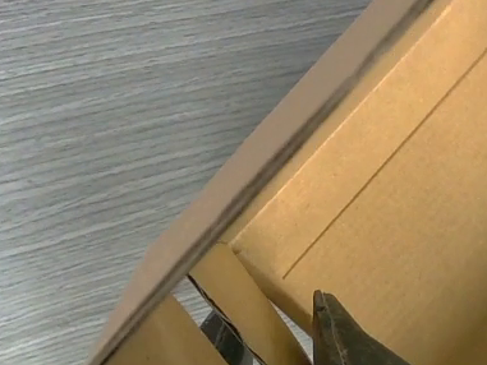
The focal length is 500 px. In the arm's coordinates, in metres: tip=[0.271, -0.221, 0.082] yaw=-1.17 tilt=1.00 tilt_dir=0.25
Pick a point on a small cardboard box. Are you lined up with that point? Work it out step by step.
Small cardboard box: at (478, 170)
Going straight down, the gripper lands at: (248, 300)
Gap right in the image ≈ 0.098 m
Gap up in the image ≈ 0.057 m
Image right, in the arm's axes = (cos(yaw), sin(yaw)) = (cos(-1.17), sin(-1.17)) = (0.390, -0.921)
Image up, in the arm's axes = (-sin(yaw), cos(yaw)) = (0.921, 0.390)
Move = gap right × image right + gap up × image up = 0.098 × (0.390, -0.921) + 0.057 × (0.921, 0.390) = (0.091, -0.068) m
Target = tip + move = (0.271, -0.221) + (0.091, -0.068) = (0.362, -0.289) m
Length of the move = √(0.091² + (-0.068)²) = 0.114 m
Lined up (within 0.02 m)? 0.114 ≥ 0.02, so no
